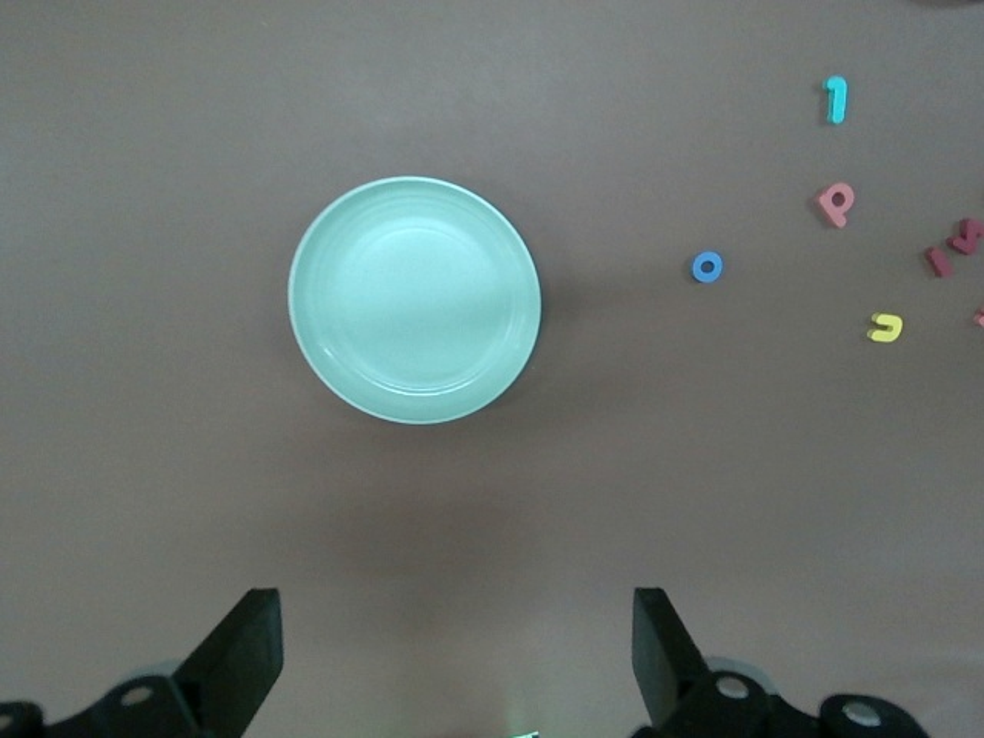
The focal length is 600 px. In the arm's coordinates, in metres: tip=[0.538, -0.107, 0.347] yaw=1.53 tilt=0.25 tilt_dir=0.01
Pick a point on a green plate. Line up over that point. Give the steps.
Green plate: at (417, 300)
Going straight down, the gripper lands at: (477, 311)
Gap right in the image ≈ -0.048 m
Gap up in the image ≈ 0.010 m
Image right, in the arm's axes = (cos(yaw), sin(yaw)) = (cos(1.53), sin(1.53)) = (0.041, 0.999)
Image up, in the arm's axes = (-sin(yaw), cos(yaw)) = (-0.999, 0.041)
Move = gap right × image right + gap up × image up = -0.048 × (0.041, 0.999) + 0.010 × (-0.999, 0.041) = (-0.012, -0.048) m
Target = tip + move = (0.538, -0.107) + (-0.012, -0.048) = (0.526, -0.155) m
Length of the move = √((-0.012)² + (-0.048)²) = 0.049 m
Lined up already (within 0.02 m)? 0.049 ≥ 0.02, so no
